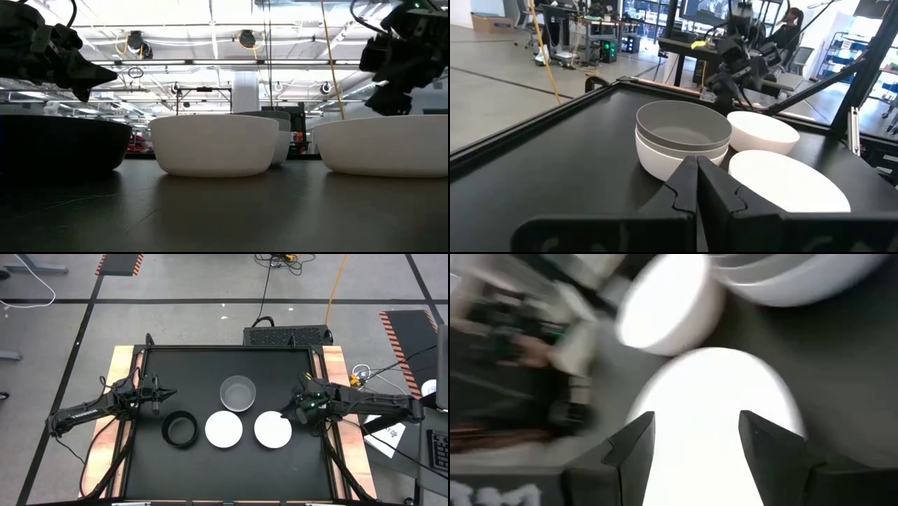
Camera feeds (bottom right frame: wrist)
(1) Give me the range from the camera to the white bowl near <712, 405>.
Solution: 24.1 cm
(2) Quick one: depth of the spot at pixel <838, 359>?
Solution: 16.8 cm
(3) What depth does the camera see the spot at pixel <641, 317> at?
Solution: 36.0 cm
